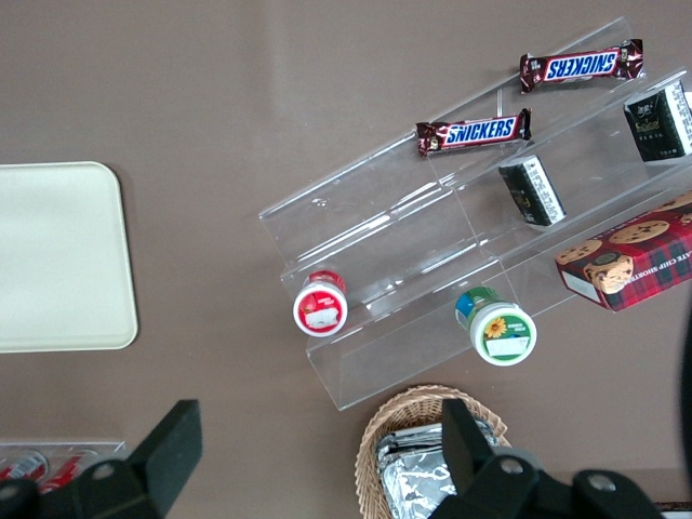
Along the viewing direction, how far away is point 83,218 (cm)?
Close to 57.9 centimeters.
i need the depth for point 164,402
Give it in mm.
625 millimeters, roughly.
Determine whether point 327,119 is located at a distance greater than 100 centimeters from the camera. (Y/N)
N
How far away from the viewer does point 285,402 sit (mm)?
Looks like 621 millimeters.
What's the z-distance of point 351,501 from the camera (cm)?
Depth: 64.6 centimeters.
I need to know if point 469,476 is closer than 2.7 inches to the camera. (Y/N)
N
